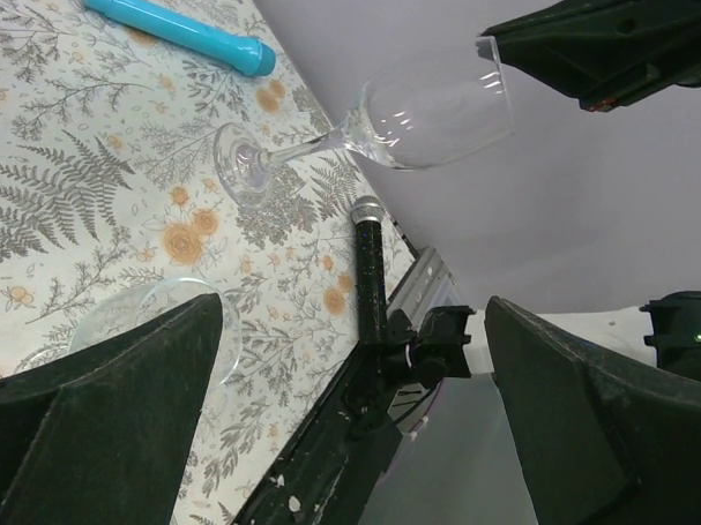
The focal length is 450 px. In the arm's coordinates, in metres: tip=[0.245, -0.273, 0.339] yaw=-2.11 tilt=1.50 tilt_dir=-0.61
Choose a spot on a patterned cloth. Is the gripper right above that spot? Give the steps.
Patterned cloth: at (114, 204)
Going straight down, the gripper lands at: (41, 439)
Error right in the picture ≈ -0.014 m (measured in the arm's xy plane; from this camera angle, the point appears right of the landing spot)
Error up in the picture ≈ 0.208 m
Picture right, in the arm's axes = (cos(yaw), sin(yaw)) = (cos(-2.11), sin(-2.11)) = (-0.513, -0.858)
Picture up, in the arm's axes = (-sin(yaw), cos(yaw)) = (0.858, -0.513)
Move = error right × picture right + error up × picture up = -0.014 × (-0.513, -0.858) + 0.208 × (0.858, -0.513) = (0.186, -0.095) m
Goal = tip + move = (0.245, -0.273) + (0.186, -0.095) = (0.431, -0.368) m
Distance to move = √(0.186² + (-0.095)²) = 0.209 m
Lined up (within 0.02 m)? 0.209 ≥ 0.02, so no
